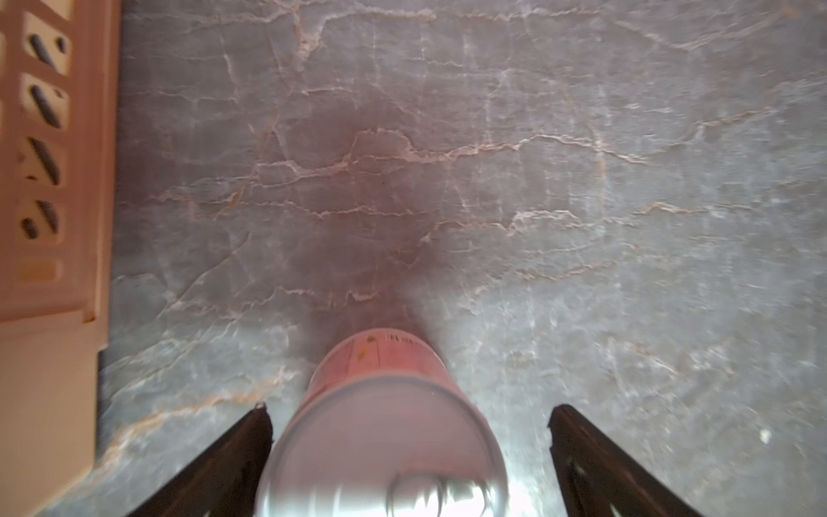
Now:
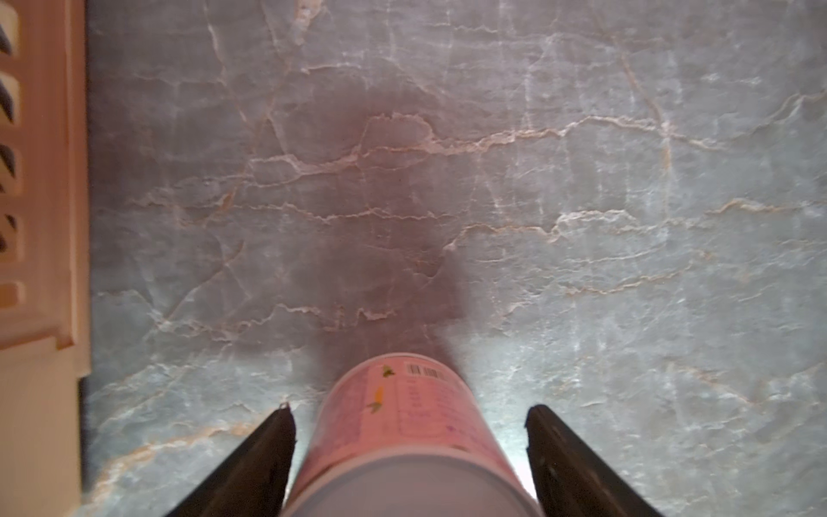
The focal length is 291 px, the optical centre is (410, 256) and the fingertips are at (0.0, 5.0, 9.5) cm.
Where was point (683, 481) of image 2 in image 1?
[625, 439]
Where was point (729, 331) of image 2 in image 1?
[657, 311]
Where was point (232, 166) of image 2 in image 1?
[241, 169]
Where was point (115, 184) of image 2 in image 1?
[138, 183]
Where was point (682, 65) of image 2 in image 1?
[610, 96]
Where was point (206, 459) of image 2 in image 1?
[209, 425]
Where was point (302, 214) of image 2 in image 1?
[300, 210]
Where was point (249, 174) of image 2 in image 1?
[255, 176]
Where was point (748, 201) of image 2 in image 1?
[666, 205]
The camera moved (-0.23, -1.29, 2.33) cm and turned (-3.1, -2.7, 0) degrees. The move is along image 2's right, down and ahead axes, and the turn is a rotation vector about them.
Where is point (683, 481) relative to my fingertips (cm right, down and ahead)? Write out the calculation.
In image 1: (625, 439)
Lens distortion: small
Corrected for the turn = (625, 439) rotated by (3.1, 2.7, 0) degrees = (639, 424)
Disparity in y = 424 - 481 = -57 px
Pixels from centre = 424 - 256 = 168 px
Depth = (focal length × move down - pixels from centre × move ahead) / disparity = (291 × (-1.29) - 168 × 2.33) / (-57) = (-375.39 - 391.44) / (-57) = -766.83 / (-57) = 13.5 cm
Right of the camera ≈ 12.8 cm
Down from the camera ≈ 9.8 cm
Offset = (right, down, depth) - fingertips = (12.8, 9.8, 13.5) - (0.0, 5.0, 9.5) = (12.8, 4.8, 4.0) cm
Is that point where the fingertips would close? no
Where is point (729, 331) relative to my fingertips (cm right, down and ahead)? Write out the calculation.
In image 1: (657, 311)
Lens distortion: small
Corrected for the turn = (657, 311) rotated by (3.1, 2.7, 0) degrees = (679, 297)
Disparity in x = 679 - 729 = -50 px
Pixels from centre = 679 - 410 = 269 px
Depth = (focal length × move right - pixels from centre × move ahead) / disparity = (291 × (-0.23) - 269 × 2.33) / (-50) = (-66.93 - 626.77) / (-50) = -693.7 / (-50) = 13.9 cm
Right of the camera ≈ 15.4 cm
Down from the camera ≈ 3.4 cm
Offset = (right, down, depth) - fingertips = (15.4, 3.4, 13.9) - (0.0, 5.0, 9.5) = (15.4, -1.6, 4.4) cm
Is that point where the fingertips would close? no
